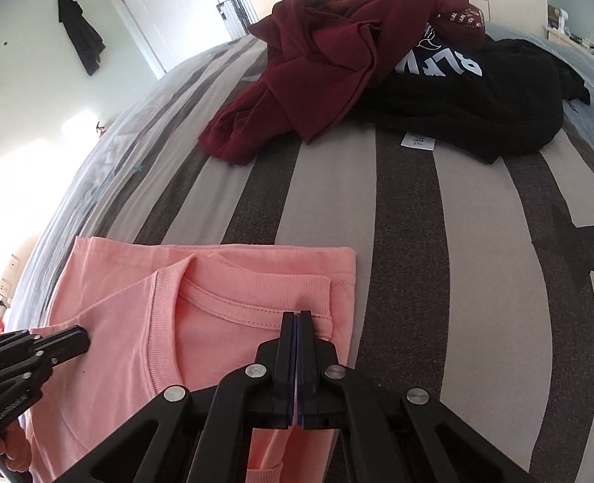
Input: The pink T-shirt near (129, 296) — depth? No need to be exact.
Output: 15 centimeters
Input: Based on this photo, what's the distance between point (263, 136) and the pink T-shirt near (129, 296)? No need to be exact.
Output: 16 centimeters
Input: I need the actual distance from point (481, 260) to point (488, 136), not the on-screen one. No need to be exact.
Output: 10 centimeters
Input: How far back from the lens is point (280, 302)? No need to be exact.
Output: 12 centimeters
Input: How far does point (250, 266) lie from the point of view of this shot? No need to be exact.
Output: 14 centimeters
Input: Point (91, 277) to point (250, 266), how far? No need to be exact.
Output: 18 centimeters
Input: Not the pixel distance, the real one: how far is point (363, 221) from point (280, 302)? No need to be exact.
Output: 7 centimeters
Input: What's the distance from my viewpoint to point (363, 221)? No need to be exact.
Output: 15 centimeters
